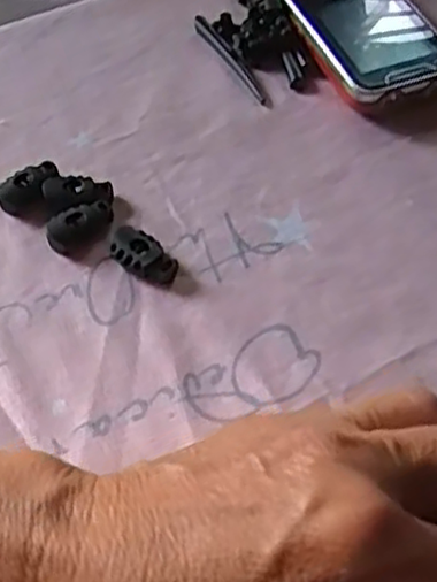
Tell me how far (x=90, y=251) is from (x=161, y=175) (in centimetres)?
5.0

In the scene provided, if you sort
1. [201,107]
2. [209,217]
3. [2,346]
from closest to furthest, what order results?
[2,346]
[209,217]
[201,107]

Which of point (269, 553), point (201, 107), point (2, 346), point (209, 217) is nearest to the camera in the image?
point (269, 553)

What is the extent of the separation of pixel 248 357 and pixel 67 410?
68 millimetres

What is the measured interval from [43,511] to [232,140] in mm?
202

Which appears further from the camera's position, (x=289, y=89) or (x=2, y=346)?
(x=289, y=89)

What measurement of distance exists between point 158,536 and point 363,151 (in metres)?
0.211

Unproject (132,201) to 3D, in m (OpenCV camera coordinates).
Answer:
(-0.037, -0.038, 0.333)

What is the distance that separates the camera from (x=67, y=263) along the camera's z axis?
31.2 centimetres

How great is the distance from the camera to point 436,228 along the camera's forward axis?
1.079ft

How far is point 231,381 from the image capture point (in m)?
0.286

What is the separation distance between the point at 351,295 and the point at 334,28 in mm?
143

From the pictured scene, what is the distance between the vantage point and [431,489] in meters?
0.215

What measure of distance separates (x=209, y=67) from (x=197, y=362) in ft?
0.529

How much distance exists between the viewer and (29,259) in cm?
31.4

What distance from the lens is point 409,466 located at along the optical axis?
21.6 cm

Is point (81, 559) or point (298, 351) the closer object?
point (81, 559)

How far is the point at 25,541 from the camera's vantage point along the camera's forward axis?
197mm

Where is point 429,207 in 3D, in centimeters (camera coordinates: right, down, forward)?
(8.6, -3.4, 33.5)

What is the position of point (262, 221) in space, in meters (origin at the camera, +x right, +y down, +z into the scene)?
(0.018, -0.029, 0.327)

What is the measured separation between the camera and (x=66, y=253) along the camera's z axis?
0.314m

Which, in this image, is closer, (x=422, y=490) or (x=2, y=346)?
(x=422, y=490)

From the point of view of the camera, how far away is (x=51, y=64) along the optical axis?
0.378 metres
